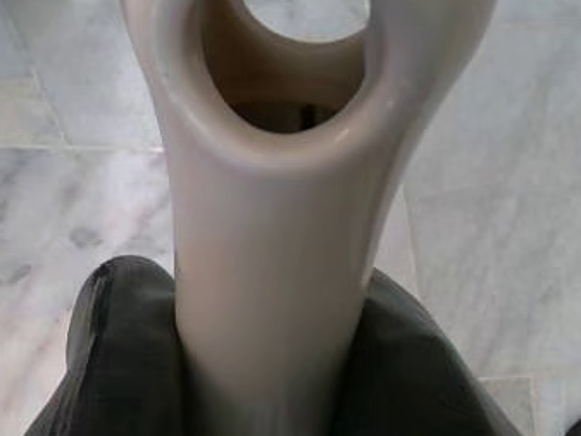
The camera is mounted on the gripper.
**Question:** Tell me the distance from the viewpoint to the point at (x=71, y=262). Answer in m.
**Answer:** I'd say 0.672 meters.

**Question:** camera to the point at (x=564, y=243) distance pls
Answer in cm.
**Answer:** About 68.5 centimeters from the camera.

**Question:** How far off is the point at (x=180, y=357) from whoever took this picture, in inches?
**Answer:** The camera is 3.0 inches from the point at (x=180, y=357).

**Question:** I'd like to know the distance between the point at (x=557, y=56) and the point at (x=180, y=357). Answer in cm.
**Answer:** About 69.3 centimeters apart.

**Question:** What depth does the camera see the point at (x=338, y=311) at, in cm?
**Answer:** Somewhere near 7.2 centimeters.

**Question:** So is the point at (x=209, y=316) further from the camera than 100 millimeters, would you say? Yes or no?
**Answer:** no

